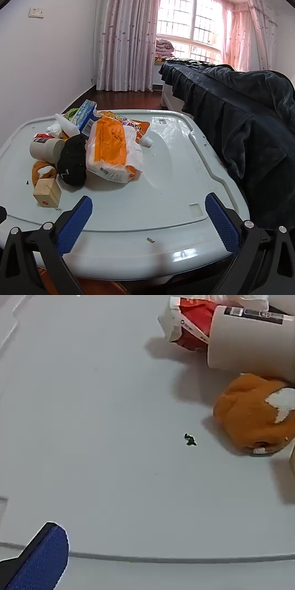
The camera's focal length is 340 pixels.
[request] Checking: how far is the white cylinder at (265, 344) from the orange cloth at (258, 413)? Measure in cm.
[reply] 4.5 centimetres
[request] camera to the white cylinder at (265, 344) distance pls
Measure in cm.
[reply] 19.9 centimetres
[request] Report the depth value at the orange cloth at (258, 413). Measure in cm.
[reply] 19.6 centimetres
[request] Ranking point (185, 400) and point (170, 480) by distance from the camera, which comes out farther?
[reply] point (185, 400)
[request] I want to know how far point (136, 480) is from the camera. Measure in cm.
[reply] 20.3 centimetres
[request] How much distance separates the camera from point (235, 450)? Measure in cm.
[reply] 21.1 centimetres
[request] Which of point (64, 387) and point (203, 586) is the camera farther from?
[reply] point (64, 387)
